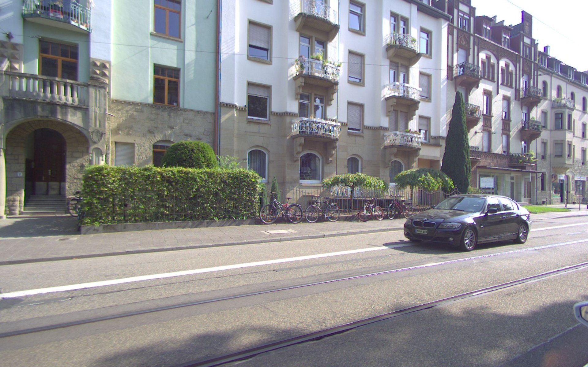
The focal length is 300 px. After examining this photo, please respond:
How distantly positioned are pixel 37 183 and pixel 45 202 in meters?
1.49

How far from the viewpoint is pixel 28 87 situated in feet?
40.7

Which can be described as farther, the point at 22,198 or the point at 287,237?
the point at 22,198

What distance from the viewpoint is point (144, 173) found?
31.4ft

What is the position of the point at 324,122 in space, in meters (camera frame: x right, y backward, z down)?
(1.84, -19.73, -3.98)

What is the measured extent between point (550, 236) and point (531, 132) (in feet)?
98.8

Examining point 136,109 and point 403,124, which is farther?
point 403,124

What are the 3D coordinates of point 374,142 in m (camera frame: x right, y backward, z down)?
(5.81, -22.35, -3.04)

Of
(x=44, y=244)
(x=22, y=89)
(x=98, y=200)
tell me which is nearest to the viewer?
(x=44, y=244)

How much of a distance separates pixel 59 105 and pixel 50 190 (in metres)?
4.70

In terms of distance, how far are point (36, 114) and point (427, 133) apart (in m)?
25.3

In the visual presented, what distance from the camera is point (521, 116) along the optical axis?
112 ft

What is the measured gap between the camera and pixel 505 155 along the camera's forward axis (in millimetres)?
31474

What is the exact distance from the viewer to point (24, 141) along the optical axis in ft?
42.3

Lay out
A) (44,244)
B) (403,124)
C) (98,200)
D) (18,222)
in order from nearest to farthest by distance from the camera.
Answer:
(44,244), (98,200), (18,222), (403,124)

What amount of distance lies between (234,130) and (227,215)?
740 centimetres

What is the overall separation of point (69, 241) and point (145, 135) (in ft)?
27.0

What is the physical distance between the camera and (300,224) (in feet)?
37.3

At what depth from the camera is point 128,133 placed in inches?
571

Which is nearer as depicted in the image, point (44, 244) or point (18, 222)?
point (44, 244)

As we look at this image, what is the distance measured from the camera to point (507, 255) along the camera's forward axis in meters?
6.95

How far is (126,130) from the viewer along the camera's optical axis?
47.4 feet

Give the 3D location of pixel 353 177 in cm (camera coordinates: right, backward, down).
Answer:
(303, -1598, -40)
